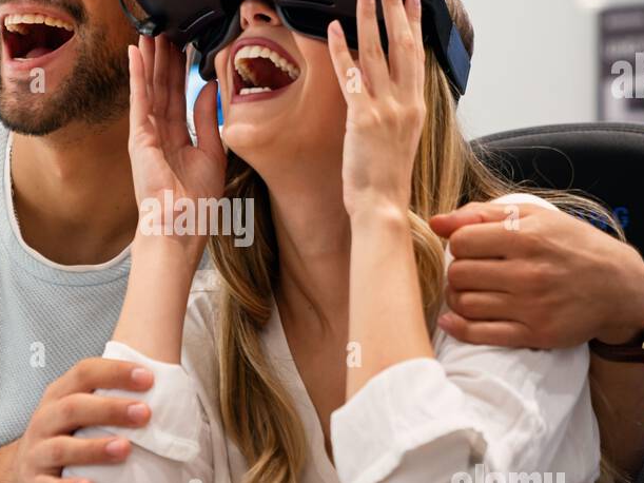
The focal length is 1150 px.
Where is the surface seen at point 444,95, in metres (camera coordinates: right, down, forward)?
(0.11, -0.14, 1.10)

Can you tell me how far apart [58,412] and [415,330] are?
0.98 ft

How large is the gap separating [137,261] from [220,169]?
144mm

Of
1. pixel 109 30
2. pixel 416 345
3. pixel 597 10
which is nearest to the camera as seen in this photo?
pixel 416 345

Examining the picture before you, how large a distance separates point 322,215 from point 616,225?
0.93 feet

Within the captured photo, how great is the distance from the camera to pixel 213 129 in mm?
1113

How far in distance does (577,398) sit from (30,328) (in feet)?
2.15

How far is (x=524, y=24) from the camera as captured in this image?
2.90 metres

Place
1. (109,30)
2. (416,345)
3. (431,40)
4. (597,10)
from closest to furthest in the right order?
(416,345) < (431,40) < (109,30) < (597,10)

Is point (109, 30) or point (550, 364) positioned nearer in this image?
point (550, 364)

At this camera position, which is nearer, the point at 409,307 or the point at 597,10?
the point at 409,307

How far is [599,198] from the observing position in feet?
4.08

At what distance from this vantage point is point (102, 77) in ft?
4.45

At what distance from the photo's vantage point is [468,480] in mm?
838

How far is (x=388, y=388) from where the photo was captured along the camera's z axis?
85cm

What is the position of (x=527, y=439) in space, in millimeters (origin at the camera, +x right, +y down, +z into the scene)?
(150, 146, 865)

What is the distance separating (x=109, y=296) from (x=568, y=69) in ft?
5.88

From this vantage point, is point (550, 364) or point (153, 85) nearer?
point (550, 364)

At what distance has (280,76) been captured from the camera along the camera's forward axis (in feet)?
3.45

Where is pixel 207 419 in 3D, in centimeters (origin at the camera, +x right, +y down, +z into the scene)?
(-10, 16, 102)

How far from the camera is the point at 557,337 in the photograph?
0.93 meters

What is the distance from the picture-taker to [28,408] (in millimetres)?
1292

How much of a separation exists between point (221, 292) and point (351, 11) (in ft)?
1.00
